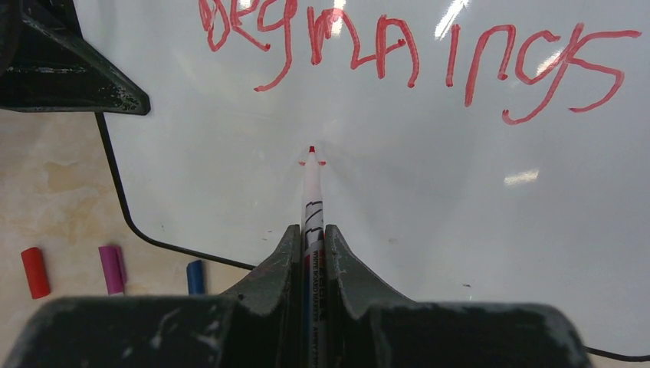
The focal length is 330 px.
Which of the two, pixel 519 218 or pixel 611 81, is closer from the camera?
pixel 611 81

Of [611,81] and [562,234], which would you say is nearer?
[611,81]

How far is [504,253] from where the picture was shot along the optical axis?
0.212 meters

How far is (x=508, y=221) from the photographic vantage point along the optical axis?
197mm

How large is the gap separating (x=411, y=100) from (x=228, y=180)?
12.6cm

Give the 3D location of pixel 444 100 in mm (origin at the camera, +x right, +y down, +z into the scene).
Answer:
(59, -43, 165)

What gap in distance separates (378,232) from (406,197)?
1.35 inches

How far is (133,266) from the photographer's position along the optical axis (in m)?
0.285

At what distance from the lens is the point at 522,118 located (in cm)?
16.3

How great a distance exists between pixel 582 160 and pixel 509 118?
1.81 inches

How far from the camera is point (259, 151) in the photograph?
20.3 centimetres

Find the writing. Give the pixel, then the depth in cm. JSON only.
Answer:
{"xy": [381, 54], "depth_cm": 15.9}

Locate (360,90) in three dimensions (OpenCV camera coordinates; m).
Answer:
(0.018, -0.049, 0.170)

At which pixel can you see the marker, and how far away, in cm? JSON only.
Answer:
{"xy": [311, 192], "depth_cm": 15.8}

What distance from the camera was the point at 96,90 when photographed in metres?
0.189

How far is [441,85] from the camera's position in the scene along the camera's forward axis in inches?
6.34

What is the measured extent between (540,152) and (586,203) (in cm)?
4.5

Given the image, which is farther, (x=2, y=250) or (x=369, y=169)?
(x=2, y=250)

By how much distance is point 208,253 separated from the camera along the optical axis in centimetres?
26.7
